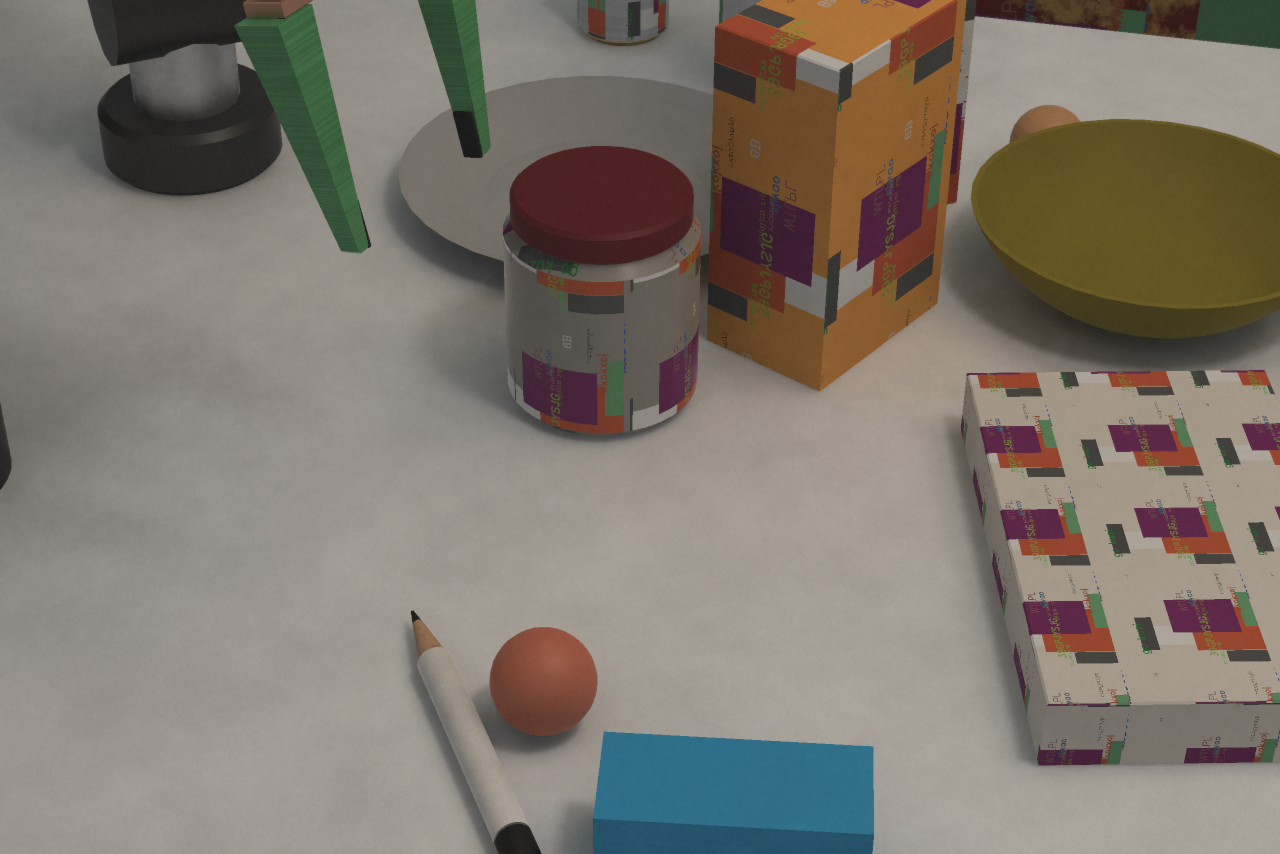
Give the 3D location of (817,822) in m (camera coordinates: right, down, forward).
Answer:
(0.060, 0.134, 0.792)

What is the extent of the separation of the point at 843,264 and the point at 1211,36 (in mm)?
2498

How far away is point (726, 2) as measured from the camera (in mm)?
1266

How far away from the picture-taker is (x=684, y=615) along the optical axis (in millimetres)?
939

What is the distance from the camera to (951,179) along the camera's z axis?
3.912 feet

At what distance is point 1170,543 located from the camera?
0.927 meters

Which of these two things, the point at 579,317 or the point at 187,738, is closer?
the point at 187,738

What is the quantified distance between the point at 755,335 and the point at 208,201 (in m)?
0.311

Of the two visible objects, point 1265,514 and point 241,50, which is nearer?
point 1265,514

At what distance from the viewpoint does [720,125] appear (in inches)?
40.46

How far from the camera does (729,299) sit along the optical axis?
1.075 m

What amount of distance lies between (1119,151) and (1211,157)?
45 mm

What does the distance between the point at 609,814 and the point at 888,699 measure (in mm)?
151

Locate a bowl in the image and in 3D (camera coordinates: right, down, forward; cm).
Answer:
[1138, 224], at (25.1, -10.2, 117.4)

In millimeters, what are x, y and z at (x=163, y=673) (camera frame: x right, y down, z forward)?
(-186, 96, 909)

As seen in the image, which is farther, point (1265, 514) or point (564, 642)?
point (1265, 514)

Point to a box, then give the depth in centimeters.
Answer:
(829, 177), 100.0 centimeters

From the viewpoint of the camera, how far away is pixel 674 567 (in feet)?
3.160

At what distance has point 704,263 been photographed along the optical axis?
3.787 ft
